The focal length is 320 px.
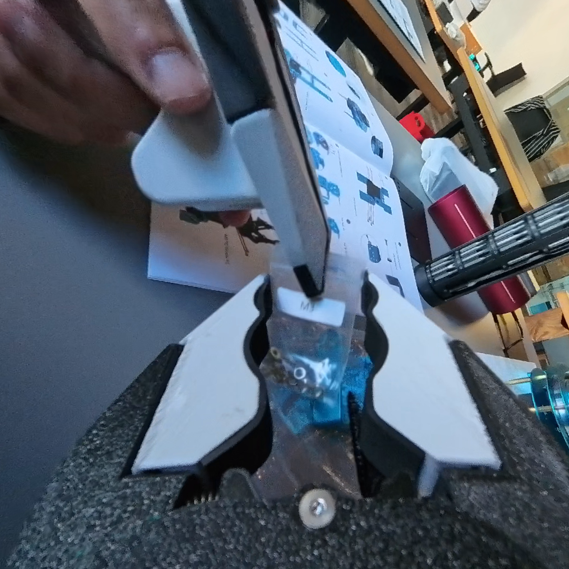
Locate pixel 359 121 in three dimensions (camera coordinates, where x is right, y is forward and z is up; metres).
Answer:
(0.096, 0.397, 0.200)

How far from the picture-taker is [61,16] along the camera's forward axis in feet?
0.405

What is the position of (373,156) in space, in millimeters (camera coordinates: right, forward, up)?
(116, 402, 161)

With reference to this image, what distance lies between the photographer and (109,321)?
0.521 feet

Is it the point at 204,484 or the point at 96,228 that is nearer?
the point at 204,484

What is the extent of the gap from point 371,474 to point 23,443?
0.620 ft

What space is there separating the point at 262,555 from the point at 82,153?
0.206 meters

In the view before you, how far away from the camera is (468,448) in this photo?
58mm

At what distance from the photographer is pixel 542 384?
0.327 meters

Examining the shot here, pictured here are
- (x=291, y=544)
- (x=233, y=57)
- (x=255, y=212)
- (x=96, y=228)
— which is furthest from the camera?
(x=255, y=212)

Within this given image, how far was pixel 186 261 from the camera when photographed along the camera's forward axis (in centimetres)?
19.4

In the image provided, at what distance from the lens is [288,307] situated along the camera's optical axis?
0.132 meters

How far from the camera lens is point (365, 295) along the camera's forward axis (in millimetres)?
121

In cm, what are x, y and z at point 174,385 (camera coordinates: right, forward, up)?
(-2.7, 8.1, -2.6)

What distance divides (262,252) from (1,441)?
0.162 metres

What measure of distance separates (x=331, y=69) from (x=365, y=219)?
8.92 inches

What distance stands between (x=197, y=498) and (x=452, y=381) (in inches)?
2.50

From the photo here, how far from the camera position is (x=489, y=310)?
47.1cm

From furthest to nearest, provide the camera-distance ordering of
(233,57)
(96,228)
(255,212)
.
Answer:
(255,212) → (96,228) → (233,57)

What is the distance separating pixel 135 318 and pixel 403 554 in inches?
6.09

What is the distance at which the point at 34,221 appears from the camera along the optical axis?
0.160 m

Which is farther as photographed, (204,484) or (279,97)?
(279,97)
